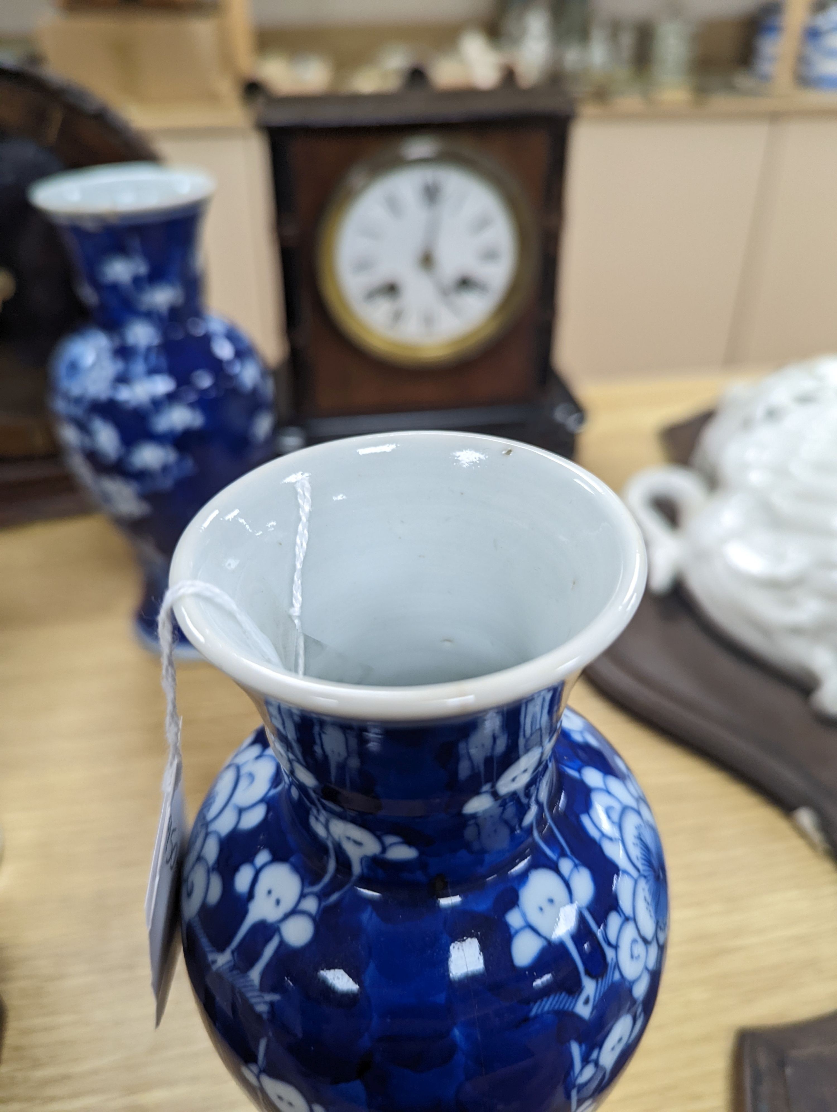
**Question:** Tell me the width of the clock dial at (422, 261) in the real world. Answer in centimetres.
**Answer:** 13.0 cm.

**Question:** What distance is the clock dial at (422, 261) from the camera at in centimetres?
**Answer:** 84.9 cm.

